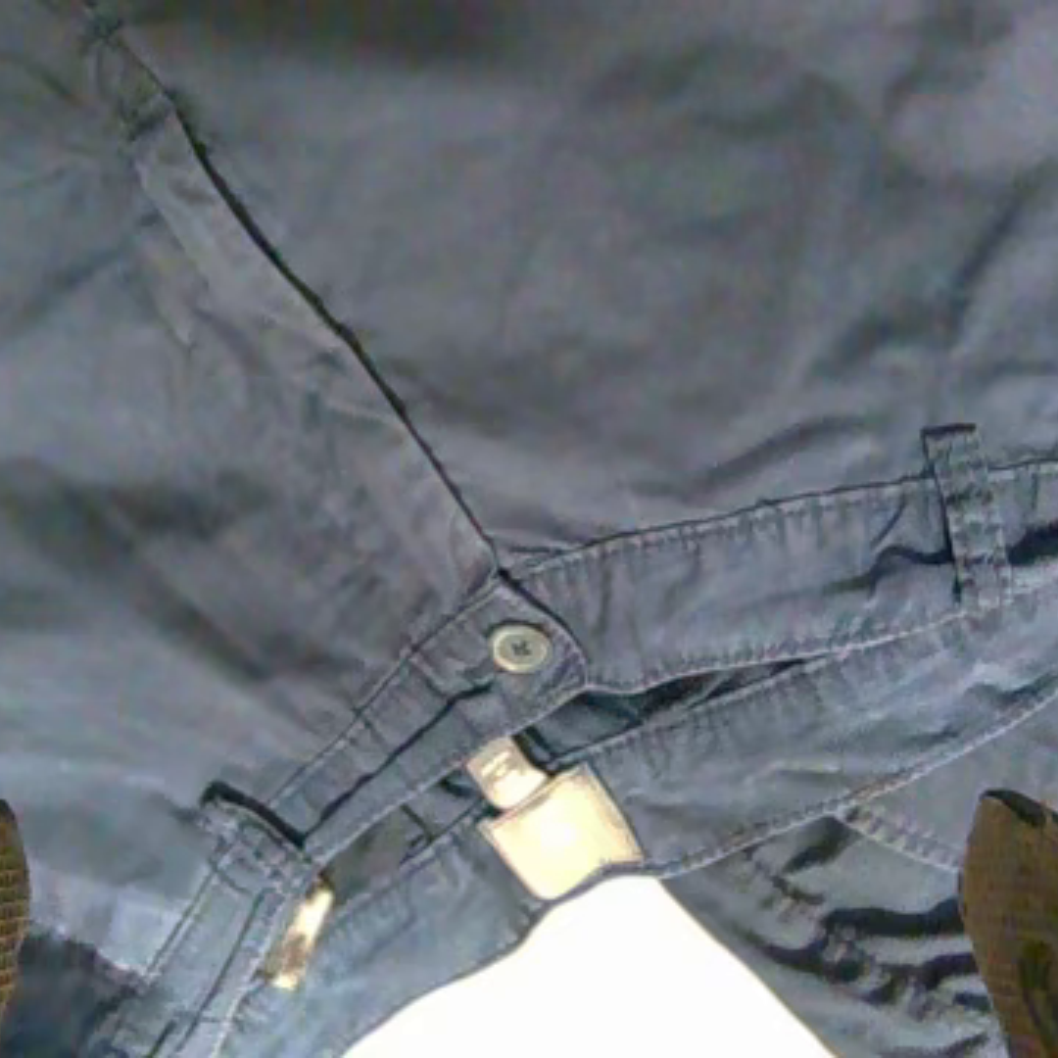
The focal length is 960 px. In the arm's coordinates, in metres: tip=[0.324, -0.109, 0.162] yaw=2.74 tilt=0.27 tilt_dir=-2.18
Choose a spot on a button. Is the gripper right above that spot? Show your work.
Button: at (515, 645)
Going straight down, the gripper lands at: (453, 552)
Gap right in the image: about 0.017 m
Gap up in the image: about -0.025 m
Image right, in the arm's axes = (cos(yaw), sin(yaw)) = (cos(2.74), sin(2.74)) = (-0.920, 0.391)
Image up, in the arm's axes = (-sin(yaw), cos(yaw)) = (-0.391, -0.920)
Move = gap right * image right + gap up * image up = 0.017 * (-0.920, 0.391) + (-0.025) * (-0.391, -0.920) = (-0.006, 0.030) m
Target = tip + move = (0.324, -0.109) + (-0.006, 0.030) = (0.318, -0.079) m
Length of the move = sqrt((-0.006)^2 + 0.030^2) = 0.031 m
Lined up (within 0.02 m)? 0.031 >= 0.02, so no
